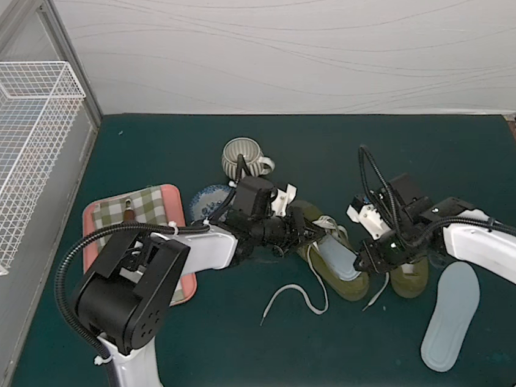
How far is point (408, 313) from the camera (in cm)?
89.5
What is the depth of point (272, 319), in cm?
88.9
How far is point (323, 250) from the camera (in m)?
0.919
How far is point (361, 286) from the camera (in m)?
0.872
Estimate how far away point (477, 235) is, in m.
0.600
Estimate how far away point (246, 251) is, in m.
0.756
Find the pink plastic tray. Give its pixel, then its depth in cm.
(173, 197), 106.3 cm
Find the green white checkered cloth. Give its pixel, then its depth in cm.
(149, 206), 103.7 cm
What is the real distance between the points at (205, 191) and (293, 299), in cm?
31.3
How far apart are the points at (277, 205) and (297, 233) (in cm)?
9.7
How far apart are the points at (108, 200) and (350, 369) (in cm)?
64.8
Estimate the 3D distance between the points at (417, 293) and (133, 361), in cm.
56.6
